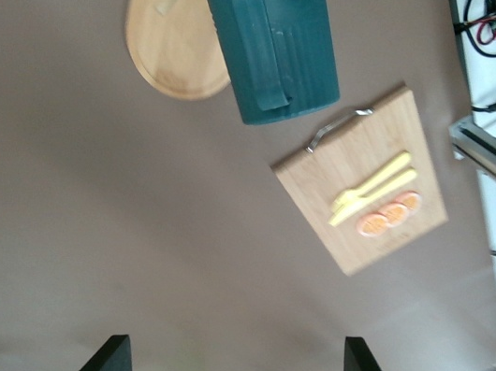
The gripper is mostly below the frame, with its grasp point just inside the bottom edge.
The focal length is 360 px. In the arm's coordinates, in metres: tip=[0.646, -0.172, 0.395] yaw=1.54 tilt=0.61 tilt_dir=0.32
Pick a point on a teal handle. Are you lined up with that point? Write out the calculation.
Teal handle: pixel (252, 21)
Going straight down, the gripper lands at: (177, 89)
Error right in the picture ~ 0.043 m
Error up in the picture ~ 0.113 m
Picture right, in the arm's axes = (cos(yaw), sin(yaw)) = (cos(1.54), sin(1.54)) = (0.031, 1.000)
Picture up, in the arm's axes = (-sin(yaw), cos(yaw)) = (-1.000, 0.031)
Move = error right * picture right + error up * picture up = 0.043 * (0.031, 1.000) + 0.113 * (-1.000, 0.031) = (-0.112, 0.047) m
Target = tip + move = (0.646, -0.172) + (-0.112, 0.047) = (0.534, -0.125) m
Length of the move = sqrt((-0.112)**2 + 0.047**2) = 0.121 m
Lined up (within 0.02 m)? 0.121 >= 0.02, so no
